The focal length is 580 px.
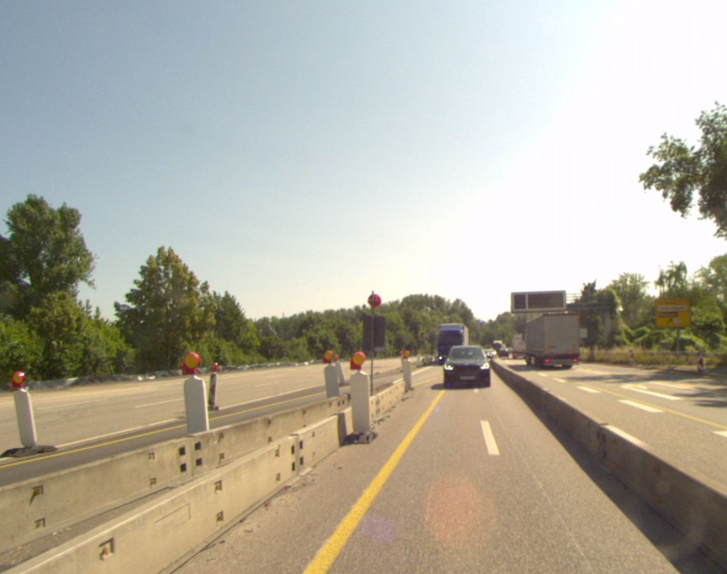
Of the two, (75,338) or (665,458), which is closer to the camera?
(665,458)

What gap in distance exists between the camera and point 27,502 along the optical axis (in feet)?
17.3

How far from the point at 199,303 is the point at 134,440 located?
45287 mm

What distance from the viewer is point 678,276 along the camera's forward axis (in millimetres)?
53457

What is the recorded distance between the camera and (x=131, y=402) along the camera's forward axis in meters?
25.5

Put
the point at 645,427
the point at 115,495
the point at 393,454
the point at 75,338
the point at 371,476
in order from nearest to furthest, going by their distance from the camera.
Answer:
the point at 115,495 → the point at 371,476 → the point at 393,454 → the point at 645,427 → the point at 75,338

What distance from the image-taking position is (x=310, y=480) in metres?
7.49

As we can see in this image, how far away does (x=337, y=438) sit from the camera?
29.7 ft

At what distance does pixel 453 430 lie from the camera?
11.2 metres

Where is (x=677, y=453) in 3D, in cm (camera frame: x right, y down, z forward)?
(467, 245, 774)

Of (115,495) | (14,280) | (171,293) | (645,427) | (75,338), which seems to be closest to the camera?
(115,495)

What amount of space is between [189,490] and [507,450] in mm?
4632

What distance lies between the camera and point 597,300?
57219 mm

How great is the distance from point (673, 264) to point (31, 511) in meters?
59.8

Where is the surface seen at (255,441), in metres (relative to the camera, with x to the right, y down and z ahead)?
(-1.57, 2.39, 9.09)

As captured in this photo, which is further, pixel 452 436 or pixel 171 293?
pixel 171 293

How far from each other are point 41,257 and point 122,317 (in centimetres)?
3195

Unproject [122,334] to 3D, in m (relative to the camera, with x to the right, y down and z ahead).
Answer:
(-20.76, 4.53, 56.29)

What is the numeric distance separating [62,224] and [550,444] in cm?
8778

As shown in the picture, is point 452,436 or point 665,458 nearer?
point 665,458

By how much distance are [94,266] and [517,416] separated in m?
84.2

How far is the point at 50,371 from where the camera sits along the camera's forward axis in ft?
147

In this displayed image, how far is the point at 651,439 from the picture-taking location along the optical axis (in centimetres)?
892
